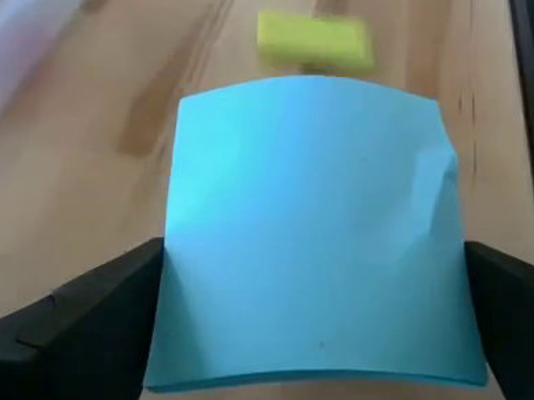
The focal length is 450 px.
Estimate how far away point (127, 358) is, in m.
0.08
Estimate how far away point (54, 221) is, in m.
0.14
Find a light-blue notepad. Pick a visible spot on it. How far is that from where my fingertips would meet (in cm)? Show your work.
Where the fingertips would meet: at (325, 263), depth ≈ 11.0 cm
Light-blue notepad: at (314, 237), depth ≈ 8.7 cm
Forward = object depth - fingertip depth = 8.7 - 11.0 = -2.3 cm
Right of the fingertips ≈ -0.4 cm
Down from the fingertips ≈ -0.9 cm
Distance = √(forward² + right² + down²) = √((-2.3)² + (-0.4)² + (-0.9)²) = 2.5 cm
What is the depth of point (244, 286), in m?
0.09
